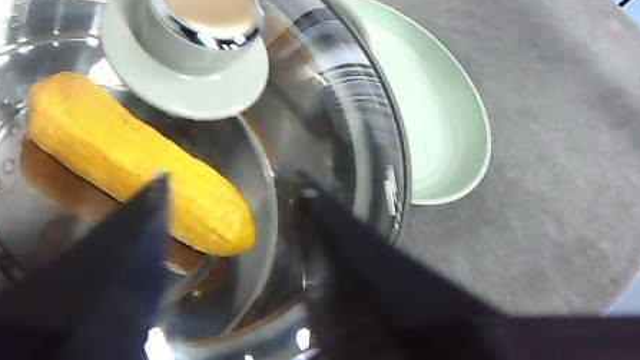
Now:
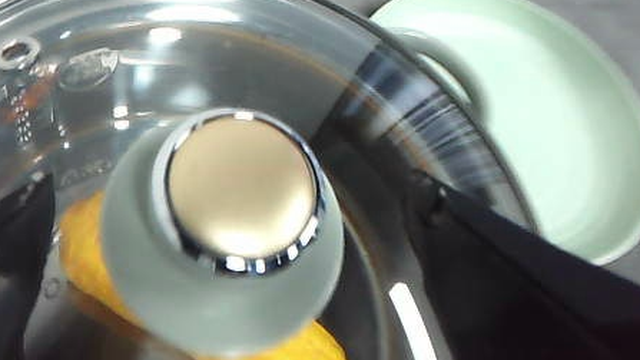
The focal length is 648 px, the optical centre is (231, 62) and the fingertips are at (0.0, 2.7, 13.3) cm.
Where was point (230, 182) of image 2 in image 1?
out of view
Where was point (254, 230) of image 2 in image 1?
[215, 24]
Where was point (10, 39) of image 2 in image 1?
out of view
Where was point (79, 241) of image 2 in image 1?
[48, 100]
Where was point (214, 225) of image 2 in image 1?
[189, 17]
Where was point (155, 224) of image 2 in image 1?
[151, 15]
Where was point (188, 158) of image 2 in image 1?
out of view
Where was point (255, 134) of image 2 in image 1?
out of view
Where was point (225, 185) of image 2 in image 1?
out of view
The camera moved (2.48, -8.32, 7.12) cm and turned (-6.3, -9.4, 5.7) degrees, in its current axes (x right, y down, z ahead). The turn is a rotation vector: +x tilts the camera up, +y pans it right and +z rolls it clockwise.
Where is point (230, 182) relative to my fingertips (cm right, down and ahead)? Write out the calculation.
In image 1: out of view, so can't triangulate
Estimated depth: about 17.1 cm
Right of the camera = (x - centre x) * depth / focal length = (230 - 231) * 17.1 / 648 = 0.0 cm
Down from the camera = (y - centre y) * depth / focal length = (182 - 62) * 17.1 / 648 = 3.2 cm
Offset = (right, down, depth) - fingertips = (0.0, 3.2, 17.1) - (0.0, 2.7, 13.3) = (0.0, 0.5, 3.8) cm
Between the fingers? no
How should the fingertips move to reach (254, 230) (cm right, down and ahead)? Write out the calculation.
In image 1: (215, 24)
Lens distortion: small
Without the rotation = (215, 24) rotated by (6.3, 9.4, -5.7) degrees = (315, -53)
Shift in y = -53 - 230 = -283 px
Pixels from centre = -53 - 62 = -115 px
Depth = (focal length * move down - pixels from centre * move ahead) / shift = (648 * (-8.32) - (-115) * 7.12) / (-283) = (-5391.36 - (-818.8)) / (-283) = -4572.56 / (-283) = 16.2 cm
Right of the camera = (x - centre x) * depth / focal length = (254 - 231) * 16.2 / 648 = 0.6 cm
Down from the camera = (y - centre y) * depth / focal length = (230 - 62) * 16.2 / 648 = 4.2 cm
Offset = (right, down, depth) - fingertips = (0.6, 4.2, 16.2) - (0.0, 2.7, 13.3) = (0.6, 1.5, 2.9) cm
Between the fingers? no
